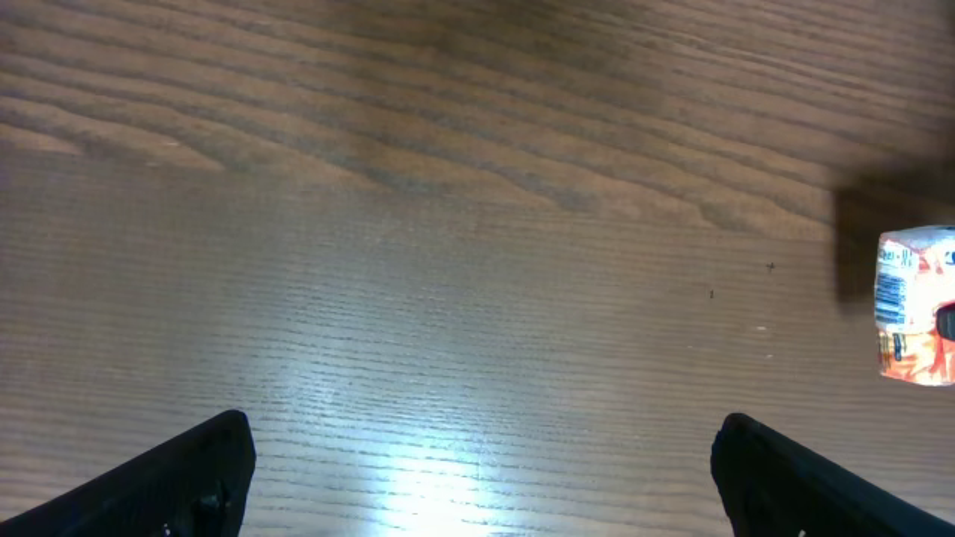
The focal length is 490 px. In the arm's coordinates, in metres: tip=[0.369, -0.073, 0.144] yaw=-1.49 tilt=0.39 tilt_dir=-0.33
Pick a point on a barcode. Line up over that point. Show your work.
Barcode: at (890, 284)
Going straight down, the gripper lands at: (431, 305)
Offset right in the picture ≈ 0.218 m
Offset up in the picture ≈ 0.014 m
Picture right, in the arm's axes = (cos(yaw), sin(yaw)) = (cos(-1.49), sin(-1.49)) = (0.081, -0.997)
Picture up, in the arm's axes = (-sin(yaw), cos(yaw)) = (0.997, 0.081)
Move = offset right × picture right + offset up × picture up = 0.218 × (0.081, -0.997) + 0.014 × (0.997, 0.081) = (0.032, -0.216) m
Target = tip + move = (0.369, -0.073) + (0.032, -0.216) = (0.401, -0.289) m
Distance to move = √(0.032² + (-0.216)²) = 0.218 m
Lined up already (within 0.02 m)? 0.218 ≥ 0.02, so no
